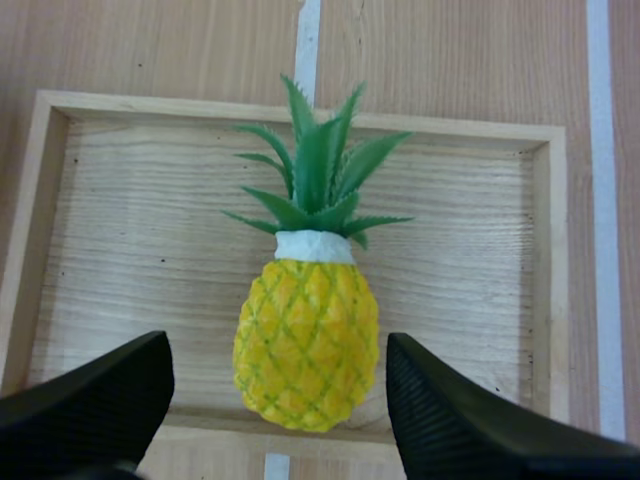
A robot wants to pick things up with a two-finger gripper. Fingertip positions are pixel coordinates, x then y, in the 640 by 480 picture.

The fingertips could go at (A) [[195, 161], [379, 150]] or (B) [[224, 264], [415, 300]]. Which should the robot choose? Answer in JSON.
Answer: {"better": "B", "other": "off_balance"}

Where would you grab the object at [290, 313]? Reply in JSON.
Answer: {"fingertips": [[226, 266], [410, 287]]}

